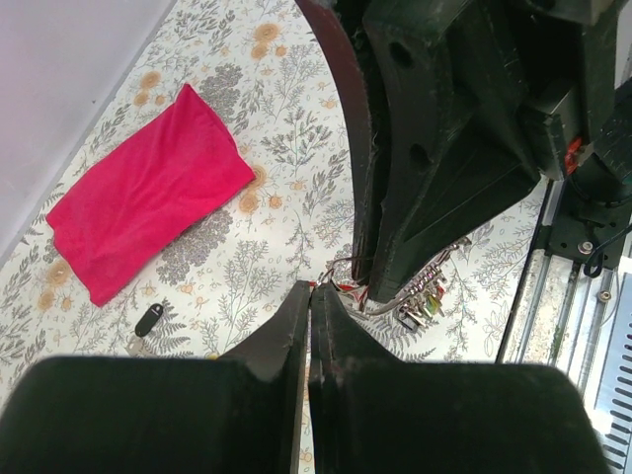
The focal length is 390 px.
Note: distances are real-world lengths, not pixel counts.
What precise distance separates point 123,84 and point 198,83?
15.4cm

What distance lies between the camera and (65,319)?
1.762 feet

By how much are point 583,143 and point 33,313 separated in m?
0.674

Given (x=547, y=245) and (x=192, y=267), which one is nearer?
(x=547, y=245)

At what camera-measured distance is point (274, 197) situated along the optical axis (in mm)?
531

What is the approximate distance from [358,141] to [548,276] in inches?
15.18

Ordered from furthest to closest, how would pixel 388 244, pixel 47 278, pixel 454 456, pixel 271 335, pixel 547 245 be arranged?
pixel 47 278 > pixel 547 245 > pixel 388 244 > pixel 271 335 > pixel 454 456

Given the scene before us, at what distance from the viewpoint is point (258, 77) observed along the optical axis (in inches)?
24.28

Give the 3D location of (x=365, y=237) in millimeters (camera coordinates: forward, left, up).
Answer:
(149, -18, 2)

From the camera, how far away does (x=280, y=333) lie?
3.58 inches

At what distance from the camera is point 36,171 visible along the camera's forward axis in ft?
2.061

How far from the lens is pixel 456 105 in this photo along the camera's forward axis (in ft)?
0.326

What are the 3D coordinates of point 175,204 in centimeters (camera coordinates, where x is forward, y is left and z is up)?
(54.1, 20.2, 5.3)

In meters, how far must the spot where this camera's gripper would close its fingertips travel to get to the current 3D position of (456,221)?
0.064

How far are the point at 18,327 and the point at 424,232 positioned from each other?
2.085ft

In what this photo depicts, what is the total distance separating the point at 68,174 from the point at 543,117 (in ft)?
2.364

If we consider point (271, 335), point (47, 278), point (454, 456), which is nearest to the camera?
point (454, 456)

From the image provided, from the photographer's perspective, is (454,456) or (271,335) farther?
(271,335)

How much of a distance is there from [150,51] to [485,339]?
72.5cm

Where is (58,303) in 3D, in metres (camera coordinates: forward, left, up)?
(0.549, 0.375, -0.089)

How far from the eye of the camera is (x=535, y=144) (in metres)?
0.119

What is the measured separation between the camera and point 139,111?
0.649 metres

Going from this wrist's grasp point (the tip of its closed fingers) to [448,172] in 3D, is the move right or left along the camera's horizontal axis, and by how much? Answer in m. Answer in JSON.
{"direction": "right", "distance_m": 0.049}

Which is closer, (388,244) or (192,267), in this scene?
(388,244)

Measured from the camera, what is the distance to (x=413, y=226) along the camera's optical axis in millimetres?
141

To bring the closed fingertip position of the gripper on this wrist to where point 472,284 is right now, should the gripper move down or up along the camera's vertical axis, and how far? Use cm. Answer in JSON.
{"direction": "down", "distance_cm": 3.0}

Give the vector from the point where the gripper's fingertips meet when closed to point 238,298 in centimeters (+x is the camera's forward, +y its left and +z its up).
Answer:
(34.2, 9.8, -5.4)
